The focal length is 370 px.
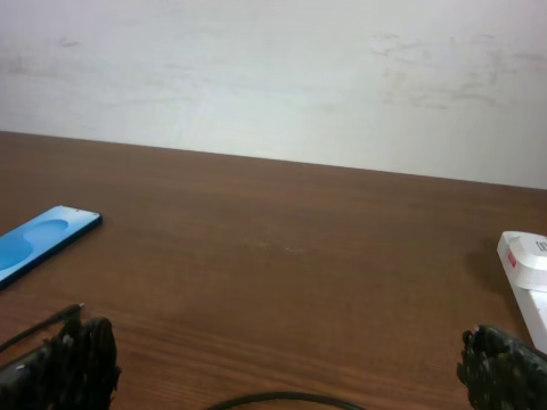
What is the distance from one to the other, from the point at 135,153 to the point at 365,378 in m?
0.561

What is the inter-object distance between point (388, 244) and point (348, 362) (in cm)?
17.8

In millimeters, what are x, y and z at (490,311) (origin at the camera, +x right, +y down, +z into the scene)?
(202, 99, 331)

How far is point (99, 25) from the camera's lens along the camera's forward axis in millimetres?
622

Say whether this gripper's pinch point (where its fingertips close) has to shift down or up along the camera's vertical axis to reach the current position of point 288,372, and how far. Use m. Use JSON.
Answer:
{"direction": "down", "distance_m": 0.094}

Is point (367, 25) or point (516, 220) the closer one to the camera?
point (516, 220)

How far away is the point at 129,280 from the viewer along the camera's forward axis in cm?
37.7

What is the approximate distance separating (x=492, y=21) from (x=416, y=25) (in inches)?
3.87

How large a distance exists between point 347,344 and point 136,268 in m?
0.228

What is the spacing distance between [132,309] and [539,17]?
1.954 feet

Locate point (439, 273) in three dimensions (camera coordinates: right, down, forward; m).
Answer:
(0.175, 0.073, 0.380)

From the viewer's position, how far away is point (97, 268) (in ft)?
1.294

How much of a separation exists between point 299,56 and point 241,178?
0.681ft

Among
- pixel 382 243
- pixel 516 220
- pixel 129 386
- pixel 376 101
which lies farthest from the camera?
pixel 376 101

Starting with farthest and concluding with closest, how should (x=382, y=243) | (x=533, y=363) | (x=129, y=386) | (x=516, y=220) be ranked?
(x=516, y=220) > (x=382, y=243) > (x=129, y=386) > (x=533, y=363)

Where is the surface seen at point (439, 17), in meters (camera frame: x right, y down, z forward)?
(0.227, -0.257, 0.489)

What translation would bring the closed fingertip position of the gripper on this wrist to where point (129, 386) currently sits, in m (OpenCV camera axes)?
(-0.110, 0.098, 0.180)

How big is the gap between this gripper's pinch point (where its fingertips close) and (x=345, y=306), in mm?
260

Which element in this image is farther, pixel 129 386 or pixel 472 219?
pixel 472 219

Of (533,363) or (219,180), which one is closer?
(533,363)

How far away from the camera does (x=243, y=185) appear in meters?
0.565

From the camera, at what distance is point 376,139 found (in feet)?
1.938

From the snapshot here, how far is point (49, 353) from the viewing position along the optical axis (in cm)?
7.4

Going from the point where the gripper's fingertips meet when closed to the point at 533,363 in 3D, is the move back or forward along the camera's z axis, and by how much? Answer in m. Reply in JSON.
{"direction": "back", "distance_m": 0.026}

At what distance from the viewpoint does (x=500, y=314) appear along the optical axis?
0.328 meters

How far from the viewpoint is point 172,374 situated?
0.930ft

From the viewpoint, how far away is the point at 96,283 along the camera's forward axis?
375 millimetres
